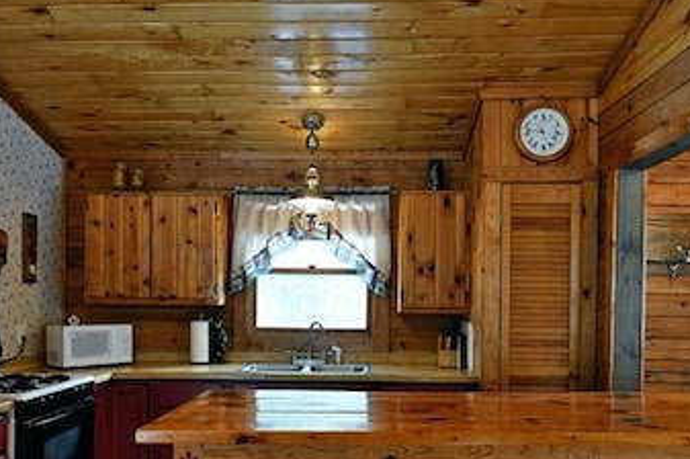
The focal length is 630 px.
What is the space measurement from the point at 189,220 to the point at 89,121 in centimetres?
91

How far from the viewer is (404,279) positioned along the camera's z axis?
4.13 metres

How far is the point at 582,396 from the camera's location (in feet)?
7.74

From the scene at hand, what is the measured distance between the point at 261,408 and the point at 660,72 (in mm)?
2383

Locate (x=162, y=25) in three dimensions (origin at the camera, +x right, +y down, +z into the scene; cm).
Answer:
(-93, -102, 337)

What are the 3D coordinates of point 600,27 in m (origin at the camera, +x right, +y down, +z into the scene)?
(1.26, -0.98, 3.29)

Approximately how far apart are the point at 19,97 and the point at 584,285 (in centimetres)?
355

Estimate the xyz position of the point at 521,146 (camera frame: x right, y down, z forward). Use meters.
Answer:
(0.99, -0.45, 3.67)

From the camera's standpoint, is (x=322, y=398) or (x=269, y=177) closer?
(x=322, y=398)

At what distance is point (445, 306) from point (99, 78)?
8.23 ft

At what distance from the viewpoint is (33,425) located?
9.42 feet

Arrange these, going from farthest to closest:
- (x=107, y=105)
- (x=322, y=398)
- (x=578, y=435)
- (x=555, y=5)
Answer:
(x=107, y=105)
(x=555, y=5)
(x=322, y=398)
(x=578, y=435)

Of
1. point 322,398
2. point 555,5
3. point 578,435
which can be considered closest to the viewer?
point 578,435

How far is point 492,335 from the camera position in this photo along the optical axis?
3.56m

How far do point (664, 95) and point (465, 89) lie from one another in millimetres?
1121

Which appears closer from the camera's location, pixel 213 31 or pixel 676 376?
pixel 213 31

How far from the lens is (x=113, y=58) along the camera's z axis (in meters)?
3.62

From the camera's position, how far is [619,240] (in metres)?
3.43

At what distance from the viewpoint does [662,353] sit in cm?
427

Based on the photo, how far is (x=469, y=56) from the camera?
352 cm

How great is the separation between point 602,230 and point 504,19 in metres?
1.25

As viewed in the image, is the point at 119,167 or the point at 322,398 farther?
the point at 119,167

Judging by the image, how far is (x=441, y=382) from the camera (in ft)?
12.0
